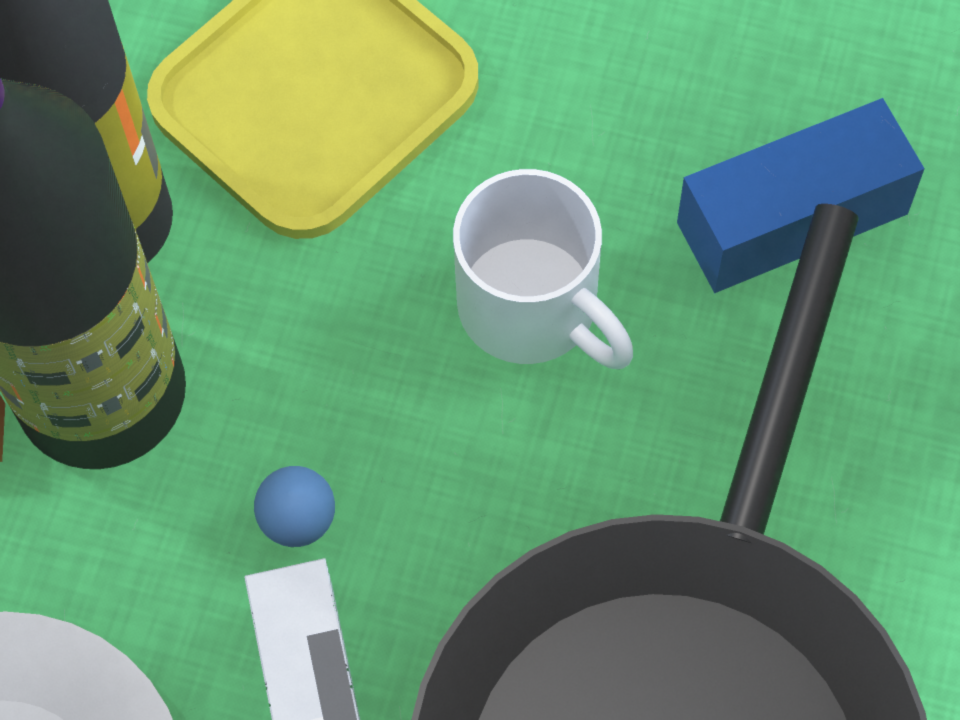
Query: is the camera less than 1.7 m away from the surface at (x=235, y=117)
(Y/N)
Result: Y.
Query: is the camera less than 0.85 m away from the mug at pixel (x=533, y=257)
(Y/N)
Result: N.
Query: is the camera less than 0.5 m away from the surface at (x=134, y=414)
(Y/N)
Result: N.
